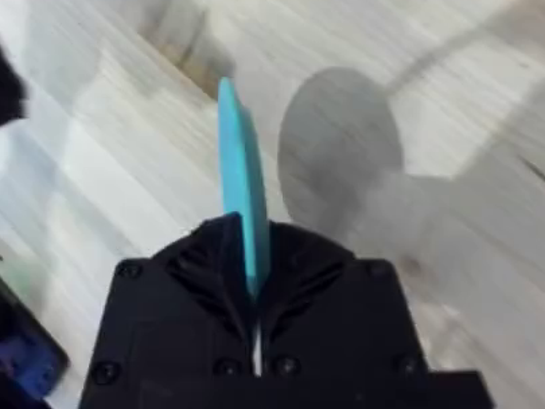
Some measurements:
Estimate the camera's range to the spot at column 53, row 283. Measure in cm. 43.6 cm
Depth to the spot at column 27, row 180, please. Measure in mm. 419 mm
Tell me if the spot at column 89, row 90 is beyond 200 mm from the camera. Yes
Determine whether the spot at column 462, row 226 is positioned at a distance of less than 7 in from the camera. No
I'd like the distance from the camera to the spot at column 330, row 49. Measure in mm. 283 mm
